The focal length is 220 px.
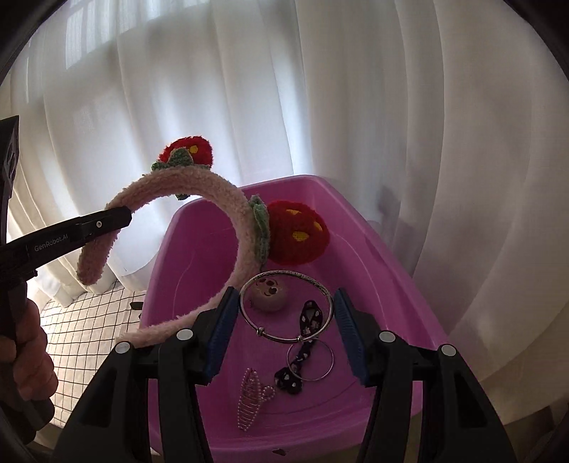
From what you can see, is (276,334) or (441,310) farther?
(276,334)

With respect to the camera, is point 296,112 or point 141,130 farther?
point 296,112

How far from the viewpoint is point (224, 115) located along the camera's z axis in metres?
0.319

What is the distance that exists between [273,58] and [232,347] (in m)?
0.502

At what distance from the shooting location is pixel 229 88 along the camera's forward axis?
0.870 ft

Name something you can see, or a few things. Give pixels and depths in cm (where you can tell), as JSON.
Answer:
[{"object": "round pink charm", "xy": [269, 296], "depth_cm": 35.8}, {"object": "dark bow ribbon", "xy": [293, 380], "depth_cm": 27.5}, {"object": "silver bangle", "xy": [245, 310]}, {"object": "pearl clip", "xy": [249, 402], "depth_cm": 23.3}, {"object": "thin ring", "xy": [329, 358]}, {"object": "bin", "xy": [199, 249], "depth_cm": 35.9}]

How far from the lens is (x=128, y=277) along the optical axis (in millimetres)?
408

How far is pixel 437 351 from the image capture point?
6.4 cm

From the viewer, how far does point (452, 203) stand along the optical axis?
0.536 ft

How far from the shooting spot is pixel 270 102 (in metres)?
0.299

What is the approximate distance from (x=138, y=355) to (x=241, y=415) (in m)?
0.257

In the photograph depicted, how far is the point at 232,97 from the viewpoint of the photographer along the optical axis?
0.276 m

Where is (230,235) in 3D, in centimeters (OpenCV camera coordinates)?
(-9.7, -1.2, 38.2)

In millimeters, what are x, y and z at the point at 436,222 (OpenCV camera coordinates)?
(160, -21, 192)

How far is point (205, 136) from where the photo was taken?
33.7cm

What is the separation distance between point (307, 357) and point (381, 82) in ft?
1.443

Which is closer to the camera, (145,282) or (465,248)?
(465,248)

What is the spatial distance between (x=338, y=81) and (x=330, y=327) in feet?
1.235
